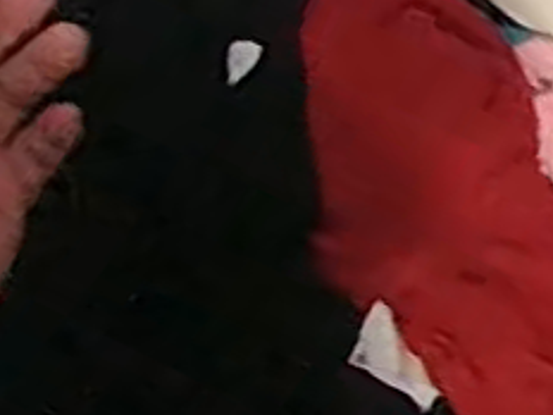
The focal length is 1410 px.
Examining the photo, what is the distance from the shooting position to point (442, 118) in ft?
2.45

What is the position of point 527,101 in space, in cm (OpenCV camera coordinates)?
(13.2, -5.6, 73.6)

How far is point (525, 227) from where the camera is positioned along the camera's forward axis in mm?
727

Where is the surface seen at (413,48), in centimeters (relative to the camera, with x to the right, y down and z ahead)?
(7.4, -8.5, 75.7)

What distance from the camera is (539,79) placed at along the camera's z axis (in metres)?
0.74

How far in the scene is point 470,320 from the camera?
73.3cm

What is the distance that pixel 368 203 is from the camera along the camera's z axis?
76.5 centimetres

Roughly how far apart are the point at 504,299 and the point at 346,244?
0.304 ft

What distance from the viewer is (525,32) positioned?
75.6cm

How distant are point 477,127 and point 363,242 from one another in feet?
0.29

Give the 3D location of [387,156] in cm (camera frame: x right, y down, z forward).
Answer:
(6.0, -2.8, 76.1)

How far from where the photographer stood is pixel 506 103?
731 millimetres

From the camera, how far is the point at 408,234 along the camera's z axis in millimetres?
747

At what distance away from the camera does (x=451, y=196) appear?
73.6 centimetres

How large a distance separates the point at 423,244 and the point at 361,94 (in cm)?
9.2
